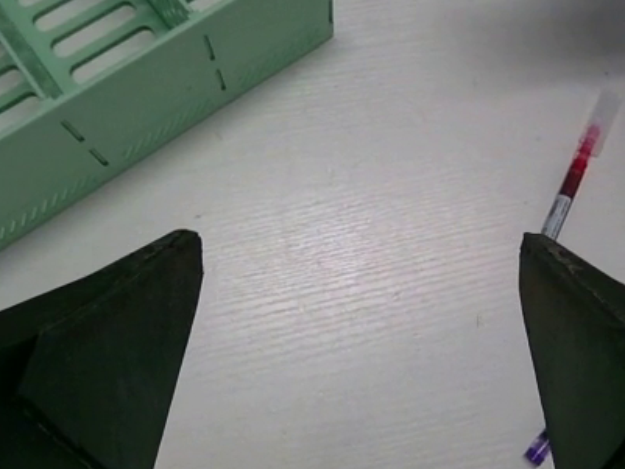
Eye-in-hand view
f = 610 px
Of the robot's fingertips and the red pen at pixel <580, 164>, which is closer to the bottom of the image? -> The robot's fingertips are closer to the bottom edge than the red pen at pixel <580, 164>.
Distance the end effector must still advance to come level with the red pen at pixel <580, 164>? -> About 16.5 cm, forward only.
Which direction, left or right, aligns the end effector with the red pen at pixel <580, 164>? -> Right, I think.
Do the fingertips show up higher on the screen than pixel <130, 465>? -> Yes.
